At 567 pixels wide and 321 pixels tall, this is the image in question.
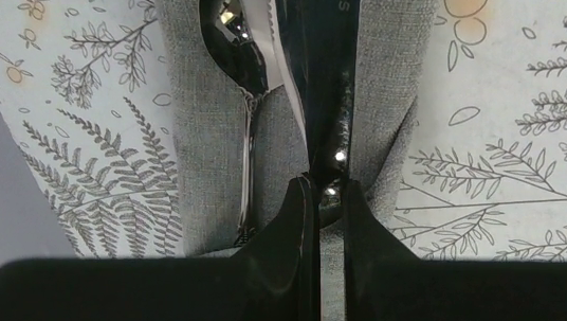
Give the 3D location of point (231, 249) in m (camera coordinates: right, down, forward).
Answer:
(-0.023, 0.041, 0.218)

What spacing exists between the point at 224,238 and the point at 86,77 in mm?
94

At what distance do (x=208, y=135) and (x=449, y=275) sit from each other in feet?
0.541

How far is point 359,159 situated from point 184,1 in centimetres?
8.5

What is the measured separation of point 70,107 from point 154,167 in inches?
1.92

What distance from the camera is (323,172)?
0.139 meters

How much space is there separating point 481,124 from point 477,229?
0.045 m

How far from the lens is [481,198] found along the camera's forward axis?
0.525 feet

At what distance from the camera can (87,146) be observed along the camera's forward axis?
0.233 m

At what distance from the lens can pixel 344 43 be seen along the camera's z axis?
12.6 centimetres

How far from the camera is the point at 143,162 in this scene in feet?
0.730

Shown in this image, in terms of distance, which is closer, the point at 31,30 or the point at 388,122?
the point at 388,122

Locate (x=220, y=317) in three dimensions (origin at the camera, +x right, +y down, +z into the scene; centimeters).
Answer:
(-0.4, 1.1, 3.3)

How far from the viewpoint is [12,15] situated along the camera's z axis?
0.684 feet

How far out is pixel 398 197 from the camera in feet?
0.567

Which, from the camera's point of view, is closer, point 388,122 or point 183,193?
point 388,122

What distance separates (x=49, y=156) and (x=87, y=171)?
0.93 inches

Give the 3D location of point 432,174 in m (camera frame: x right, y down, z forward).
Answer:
(0.055, 0.005, 0.164)

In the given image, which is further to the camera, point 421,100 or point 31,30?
point 31,30

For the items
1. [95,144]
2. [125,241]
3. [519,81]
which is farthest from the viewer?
[125,241]

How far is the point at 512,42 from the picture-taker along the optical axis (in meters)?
0.129

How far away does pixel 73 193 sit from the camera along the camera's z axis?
10.12 inches

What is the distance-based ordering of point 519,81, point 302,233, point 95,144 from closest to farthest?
point 302,233 → point 519,81 → point 95,144
